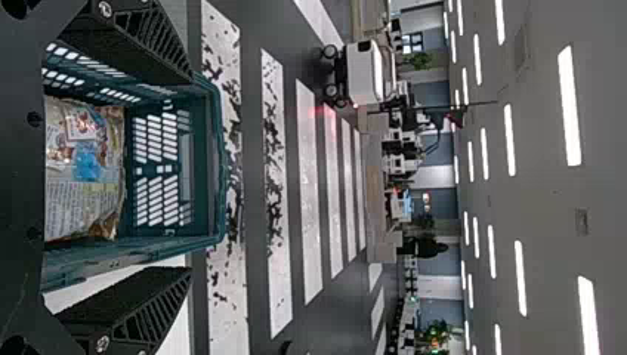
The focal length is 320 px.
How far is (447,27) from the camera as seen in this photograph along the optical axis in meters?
12.431

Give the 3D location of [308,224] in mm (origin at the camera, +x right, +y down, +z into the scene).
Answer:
(-55, 497, 3316)

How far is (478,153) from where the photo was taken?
8550 millimetres

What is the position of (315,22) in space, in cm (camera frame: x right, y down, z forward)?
(2.5, -190.1, 396.4)

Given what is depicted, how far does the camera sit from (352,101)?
4276mm

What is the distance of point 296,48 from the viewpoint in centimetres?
328.4

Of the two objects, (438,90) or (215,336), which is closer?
(215,336)

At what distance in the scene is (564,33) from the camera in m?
3.440

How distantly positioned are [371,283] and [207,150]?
22.140ft

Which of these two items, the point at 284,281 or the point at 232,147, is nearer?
the point at 232,147

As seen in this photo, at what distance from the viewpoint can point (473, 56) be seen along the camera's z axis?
8.223 metres

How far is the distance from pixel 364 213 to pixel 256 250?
435.0 centimetres

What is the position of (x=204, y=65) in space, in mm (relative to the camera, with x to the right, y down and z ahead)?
(-625, -633, 1834)

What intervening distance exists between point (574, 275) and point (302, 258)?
303.0 cm

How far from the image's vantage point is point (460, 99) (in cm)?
1028.8

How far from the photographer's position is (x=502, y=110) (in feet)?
19.707

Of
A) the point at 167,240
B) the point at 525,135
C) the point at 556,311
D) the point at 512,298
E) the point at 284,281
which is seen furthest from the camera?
the point at 512,298

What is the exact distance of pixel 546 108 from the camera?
401.0 centimetres

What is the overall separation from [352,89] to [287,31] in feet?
4.108

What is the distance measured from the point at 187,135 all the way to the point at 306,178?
2919 mm

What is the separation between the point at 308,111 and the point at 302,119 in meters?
0.227

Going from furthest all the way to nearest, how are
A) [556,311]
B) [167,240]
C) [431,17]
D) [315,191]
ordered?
[431,17] > [556,311] > [315,191] > [167,240]

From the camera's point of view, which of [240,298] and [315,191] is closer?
[240,298]
